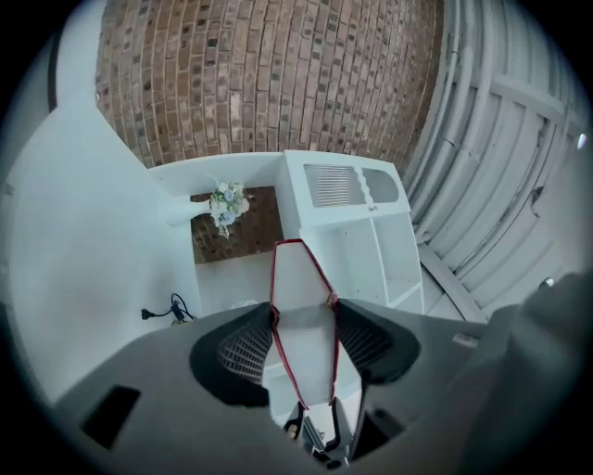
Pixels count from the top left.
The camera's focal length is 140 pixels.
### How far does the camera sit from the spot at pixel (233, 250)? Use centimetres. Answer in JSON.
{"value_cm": 103.7}

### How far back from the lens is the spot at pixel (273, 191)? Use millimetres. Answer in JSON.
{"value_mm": 833}

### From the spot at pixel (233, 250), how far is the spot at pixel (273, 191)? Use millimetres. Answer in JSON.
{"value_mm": 571}

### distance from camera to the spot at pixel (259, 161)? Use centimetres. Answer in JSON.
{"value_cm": 48.4}

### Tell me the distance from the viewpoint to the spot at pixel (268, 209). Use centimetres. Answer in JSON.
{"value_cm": 90.6}

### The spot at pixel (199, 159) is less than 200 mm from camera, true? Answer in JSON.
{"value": false}

